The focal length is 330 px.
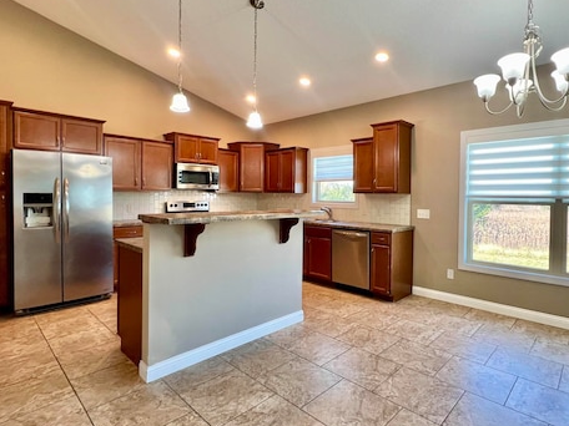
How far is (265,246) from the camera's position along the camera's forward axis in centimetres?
322

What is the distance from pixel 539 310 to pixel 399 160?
2353mm

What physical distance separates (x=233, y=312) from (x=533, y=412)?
232 cm

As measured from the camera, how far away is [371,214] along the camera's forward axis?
5.07 metres

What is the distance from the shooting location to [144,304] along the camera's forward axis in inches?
101

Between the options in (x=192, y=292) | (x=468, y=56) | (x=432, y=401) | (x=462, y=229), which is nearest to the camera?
(x=432, y=401)

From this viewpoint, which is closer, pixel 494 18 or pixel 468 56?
pixel 494 18

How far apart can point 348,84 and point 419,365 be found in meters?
3.63

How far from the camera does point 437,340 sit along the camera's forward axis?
3.10 m

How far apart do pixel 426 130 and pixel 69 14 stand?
4.81 metres

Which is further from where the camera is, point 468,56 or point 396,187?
point 396,187

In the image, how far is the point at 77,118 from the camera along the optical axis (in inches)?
168

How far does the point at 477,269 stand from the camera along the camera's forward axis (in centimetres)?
392

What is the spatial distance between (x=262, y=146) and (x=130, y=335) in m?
4.20

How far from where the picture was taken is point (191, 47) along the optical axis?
4.45m

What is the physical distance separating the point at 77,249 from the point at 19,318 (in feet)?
2.87

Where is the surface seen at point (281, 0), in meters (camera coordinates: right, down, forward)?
(-0.02, -2.11, 3.22)

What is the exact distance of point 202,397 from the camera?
233 cm

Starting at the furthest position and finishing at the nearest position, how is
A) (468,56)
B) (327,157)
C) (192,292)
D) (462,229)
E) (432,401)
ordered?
1. (327,157)
2. (462,229)
3. (468,56)
4. (192,292)
5. (432,401)

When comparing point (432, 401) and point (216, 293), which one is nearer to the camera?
point (432, 401)

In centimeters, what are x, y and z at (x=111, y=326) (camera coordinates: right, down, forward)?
(-175, 117, 359)

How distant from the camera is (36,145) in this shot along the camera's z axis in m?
4.02

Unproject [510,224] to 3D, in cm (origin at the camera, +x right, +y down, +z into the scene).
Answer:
(267, 14, 369)
